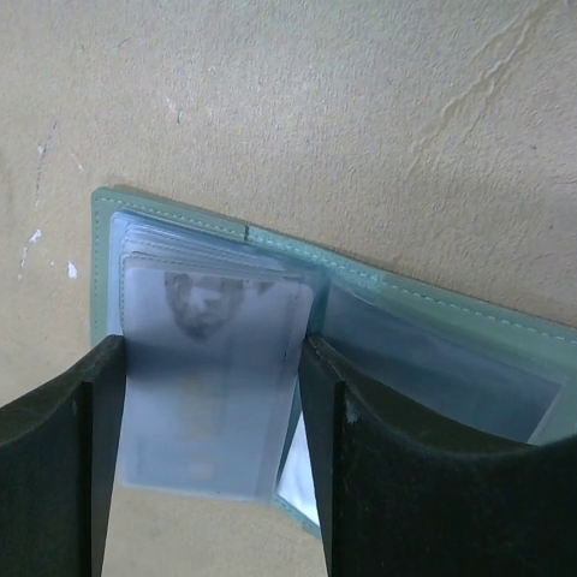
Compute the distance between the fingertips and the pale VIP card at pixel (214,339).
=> 0.008 metres
